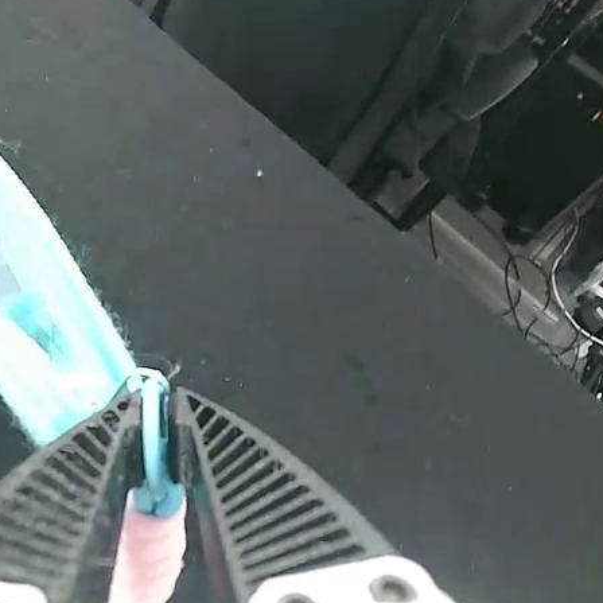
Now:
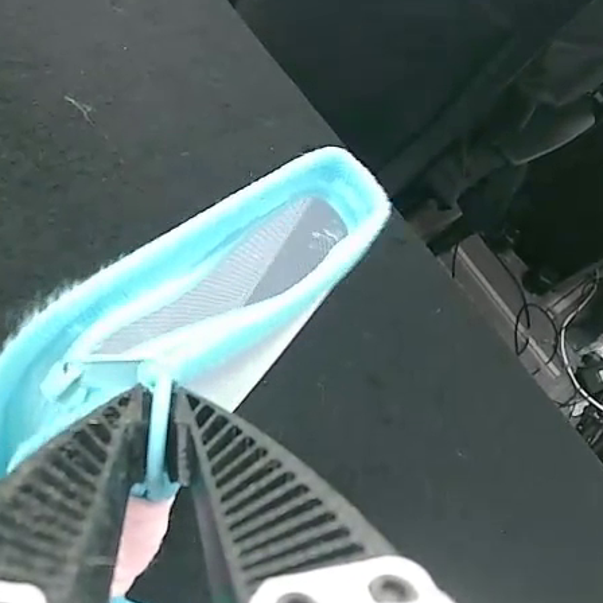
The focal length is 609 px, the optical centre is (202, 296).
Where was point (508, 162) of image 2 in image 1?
[459, 119]
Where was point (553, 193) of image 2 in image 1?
[516, 142]
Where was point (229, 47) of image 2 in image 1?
[151, 58]
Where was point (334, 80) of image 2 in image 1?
[271, 72]
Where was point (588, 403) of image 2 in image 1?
[592, 342]
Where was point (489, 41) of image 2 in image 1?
[413, 4]
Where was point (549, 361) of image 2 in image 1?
[545, 308]
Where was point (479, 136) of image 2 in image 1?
[427, 100]
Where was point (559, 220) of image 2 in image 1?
[527, 167]
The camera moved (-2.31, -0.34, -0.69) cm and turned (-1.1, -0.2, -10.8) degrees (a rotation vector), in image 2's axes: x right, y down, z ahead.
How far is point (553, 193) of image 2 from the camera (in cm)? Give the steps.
Same point in image 1: (516, 142)
Lens distortion: small
Without the rotation = (516, 142) rotated by (1.1, 0.2, 10.8) degrees = (545, 192)
Shift in x = 545 − 553 = -8 px, too small to triangulate
Depth ≈ 147.3 cm
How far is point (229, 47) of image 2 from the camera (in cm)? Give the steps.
Same point in image 1: (151, 58)
Lens distortion: small
Without the rotation = (151, 58) rotated by (1.1, 0.2, 10.8) degrees = (200, 39)
Shift in x = 200 − 229 = -29 px
Pixels from centre = 200 − 202 = -2 px
Depth = (focal length × move right − pixels from centre × move ahead) / shift = (609 × (-2.31) − (-2) × (-0.69)) / (-29) = (-1406.79 − 1.38) / (-29) = -1408.17 / (-29) = 48.6 cm
